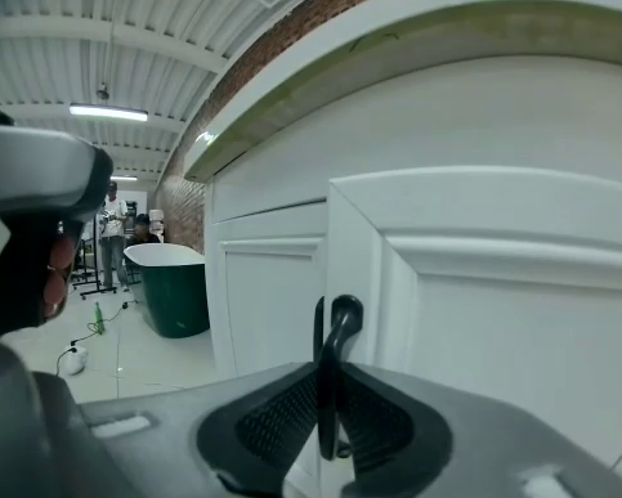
Q: i need the depth for the point at <240, 308>
[A] 921 mm
[B] 280 mm
[C] 508 mm
A: [B] 280 mm
Q: What's the distance to the point at <177, 134> from the camera position?
[A] 6300 mm
[B] 12329 mm
[C] 3220 mm
[D] 1645 mm
A: [C] 3220 mm
Q: What's the camera depth reading for the point at <394, 92>?
[A] 56 mm
[B] 114 mm
[C] 234 mm
A: [B] 114 mm
Q: Find how much deeper the point at <202, 178> is than the point at <357, 138> in this image.
[A] 571 mm
[B] 208 mm
[C] 345 mm
A: [B] 208 mm
Q: Which is the far one, the point at <290, 282> or the point at <183, 295>?
[A] the point at <183, 295>
[B] the point at <290, 282>
A: [A] the point at <183, 295>
